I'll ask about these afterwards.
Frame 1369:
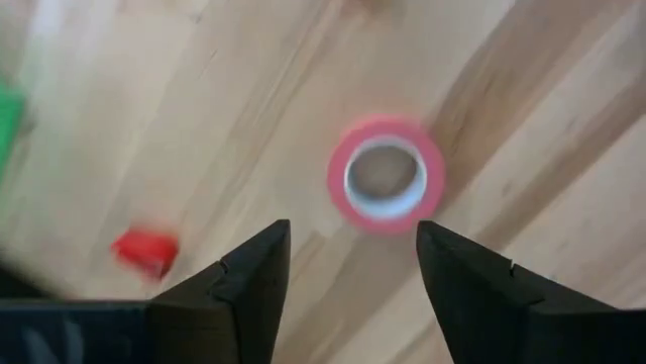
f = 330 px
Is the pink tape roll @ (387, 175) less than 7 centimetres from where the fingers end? no
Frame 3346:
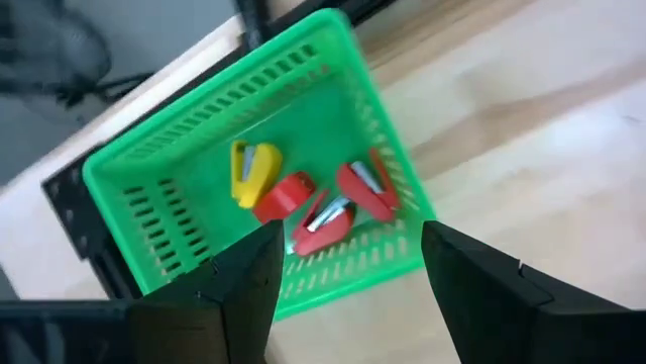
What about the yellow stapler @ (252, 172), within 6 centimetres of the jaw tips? no
